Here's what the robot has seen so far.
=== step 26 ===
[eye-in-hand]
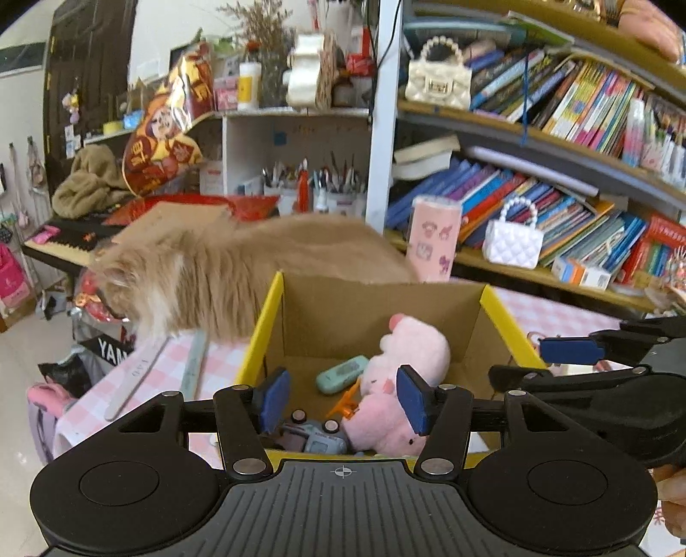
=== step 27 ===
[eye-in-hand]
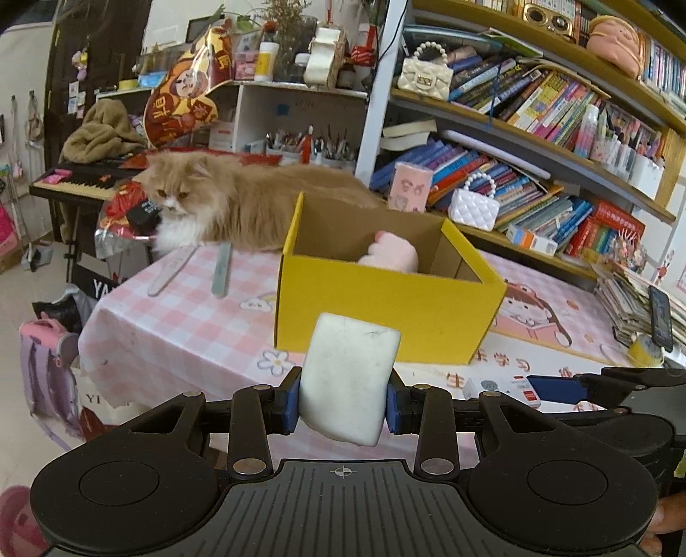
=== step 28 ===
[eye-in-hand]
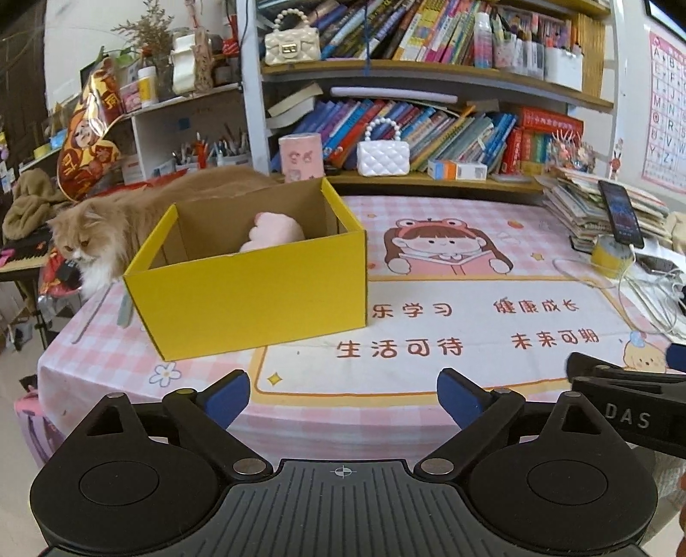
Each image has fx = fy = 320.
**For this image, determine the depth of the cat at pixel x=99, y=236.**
0.436m

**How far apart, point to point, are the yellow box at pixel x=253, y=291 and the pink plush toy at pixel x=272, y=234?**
0.150m

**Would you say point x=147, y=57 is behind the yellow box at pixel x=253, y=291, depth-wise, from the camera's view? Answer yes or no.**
yes

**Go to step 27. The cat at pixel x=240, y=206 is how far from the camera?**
0.521m

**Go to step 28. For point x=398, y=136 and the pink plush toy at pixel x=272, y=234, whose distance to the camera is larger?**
point x=398, y=136

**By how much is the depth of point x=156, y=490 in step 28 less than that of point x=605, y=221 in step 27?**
0.662m

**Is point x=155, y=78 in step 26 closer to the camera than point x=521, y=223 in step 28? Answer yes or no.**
no

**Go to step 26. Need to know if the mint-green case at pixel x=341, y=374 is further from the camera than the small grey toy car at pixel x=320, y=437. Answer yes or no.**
yes

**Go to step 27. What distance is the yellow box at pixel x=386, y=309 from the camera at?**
0.319m

